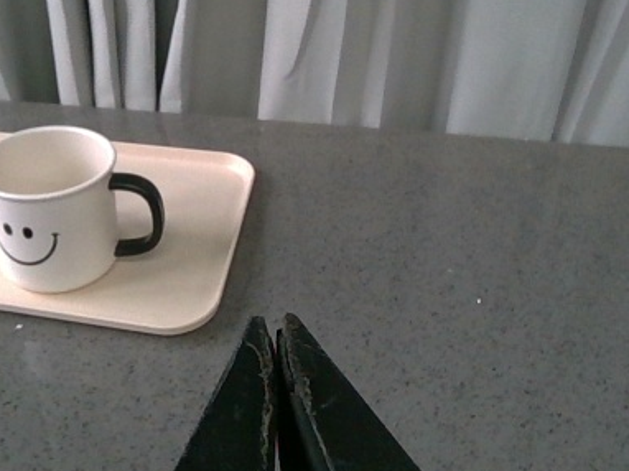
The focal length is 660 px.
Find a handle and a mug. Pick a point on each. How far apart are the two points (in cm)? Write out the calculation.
Handle: at (134, 183), depth ~ 44.4 cm
Mug: at (46, 246), depth ~ 42.9 cm
Difference in the image plane ~ 6.9 cm
Depth difference = 44.4 - 42.9 = 1.5 cm
Distance = sqrt(difference in the image plane**2 + depth difference**2) = sqrt(6.9**2 + 1.5**2) = 7.1 cm
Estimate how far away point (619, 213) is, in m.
0.54
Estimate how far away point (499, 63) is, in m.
0.60
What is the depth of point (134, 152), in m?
0.62
